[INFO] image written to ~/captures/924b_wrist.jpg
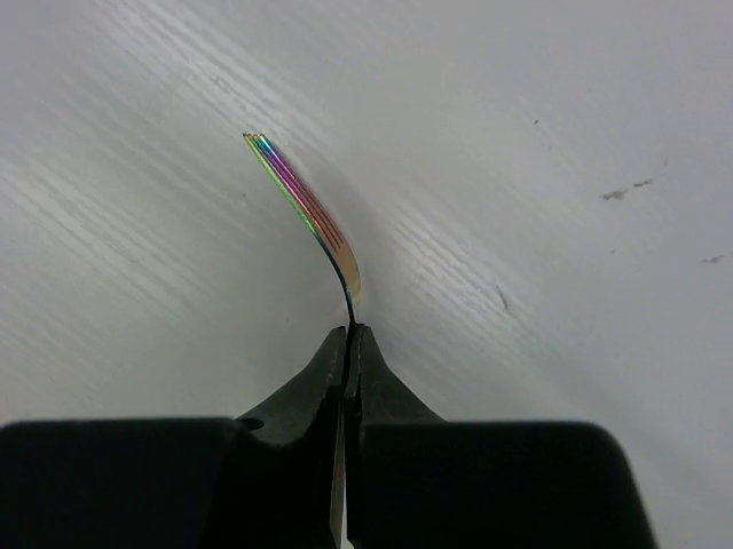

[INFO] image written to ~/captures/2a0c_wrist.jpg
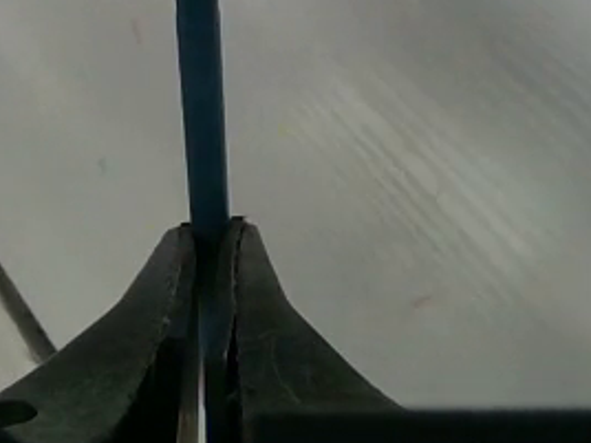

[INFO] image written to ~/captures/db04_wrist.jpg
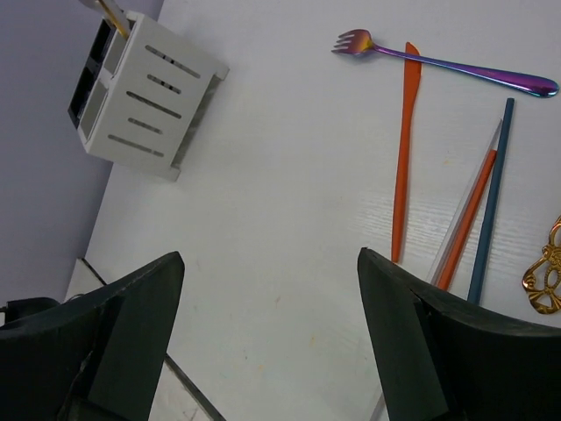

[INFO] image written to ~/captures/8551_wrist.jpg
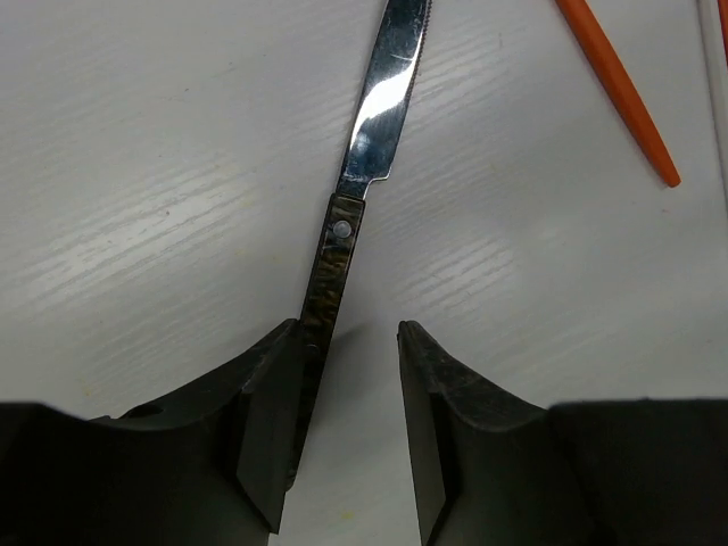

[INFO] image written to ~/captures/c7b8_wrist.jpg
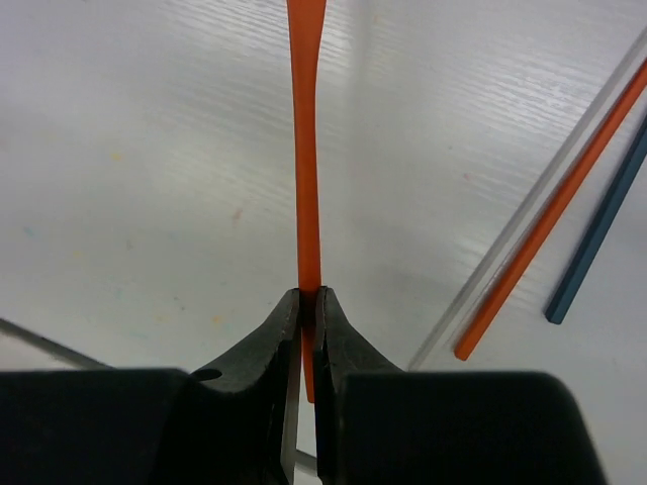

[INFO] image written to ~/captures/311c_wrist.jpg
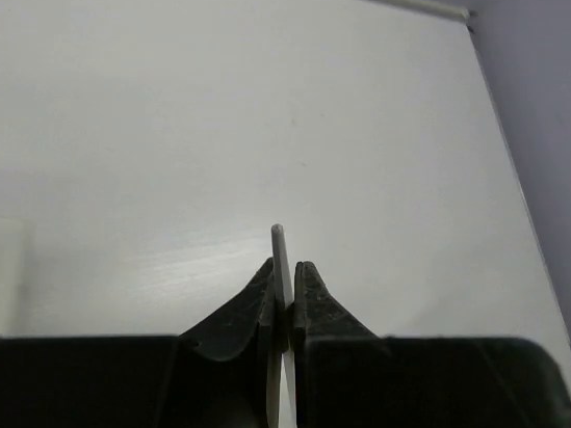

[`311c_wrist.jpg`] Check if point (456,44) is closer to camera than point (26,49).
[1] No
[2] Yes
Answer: 1
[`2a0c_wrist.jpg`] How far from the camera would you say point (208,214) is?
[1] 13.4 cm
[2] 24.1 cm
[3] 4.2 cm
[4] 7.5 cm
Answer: 1
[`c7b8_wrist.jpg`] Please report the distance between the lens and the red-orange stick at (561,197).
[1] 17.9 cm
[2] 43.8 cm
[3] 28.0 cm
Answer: 1
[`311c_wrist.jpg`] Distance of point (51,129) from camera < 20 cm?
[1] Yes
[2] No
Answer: 2
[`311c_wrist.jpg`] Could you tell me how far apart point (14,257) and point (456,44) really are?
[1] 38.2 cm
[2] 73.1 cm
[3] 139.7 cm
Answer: 2
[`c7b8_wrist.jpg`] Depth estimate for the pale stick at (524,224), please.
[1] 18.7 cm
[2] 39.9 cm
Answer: 1
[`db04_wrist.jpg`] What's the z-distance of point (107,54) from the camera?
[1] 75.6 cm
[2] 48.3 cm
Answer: 2
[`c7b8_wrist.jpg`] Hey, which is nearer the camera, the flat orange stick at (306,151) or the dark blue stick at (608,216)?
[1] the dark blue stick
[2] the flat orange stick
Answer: 2
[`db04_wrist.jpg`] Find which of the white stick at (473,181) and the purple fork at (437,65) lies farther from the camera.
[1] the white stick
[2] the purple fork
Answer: 2
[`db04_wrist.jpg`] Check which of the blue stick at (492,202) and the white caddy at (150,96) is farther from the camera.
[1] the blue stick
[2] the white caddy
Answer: 2
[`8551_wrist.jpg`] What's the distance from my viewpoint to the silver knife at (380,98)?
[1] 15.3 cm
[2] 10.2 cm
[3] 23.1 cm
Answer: 1
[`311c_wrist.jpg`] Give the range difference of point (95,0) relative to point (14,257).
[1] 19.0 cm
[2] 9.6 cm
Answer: 1
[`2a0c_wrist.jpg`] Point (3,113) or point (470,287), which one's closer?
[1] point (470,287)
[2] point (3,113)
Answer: 1
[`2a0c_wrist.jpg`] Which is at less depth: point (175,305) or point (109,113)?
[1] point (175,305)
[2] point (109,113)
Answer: 1
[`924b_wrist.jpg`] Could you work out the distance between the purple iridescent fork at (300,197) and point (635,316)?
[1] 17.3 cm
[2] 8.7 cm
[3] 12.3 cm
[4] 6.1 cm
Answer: 3
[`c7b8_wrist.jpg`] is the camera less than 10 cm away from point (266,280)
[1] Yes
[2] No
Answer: 2
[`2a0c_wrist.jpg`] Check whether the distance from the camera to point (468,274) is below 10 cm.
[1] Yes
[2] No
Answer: 2
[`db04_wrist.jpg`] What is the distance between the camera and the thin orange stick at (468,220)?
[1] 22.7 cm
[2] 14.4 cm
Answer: 1
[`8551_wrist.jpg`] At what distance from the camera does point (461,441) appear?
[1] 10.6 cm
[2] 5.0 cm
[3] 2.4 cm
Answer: 2
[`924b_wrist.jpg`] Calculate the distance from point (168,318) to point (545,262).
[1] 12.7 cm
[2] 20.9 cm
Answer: 1
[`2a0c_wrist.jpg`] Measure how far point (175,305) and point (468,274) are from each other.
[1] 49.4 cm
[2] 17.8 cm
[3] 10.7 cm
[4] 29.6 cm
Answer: 2
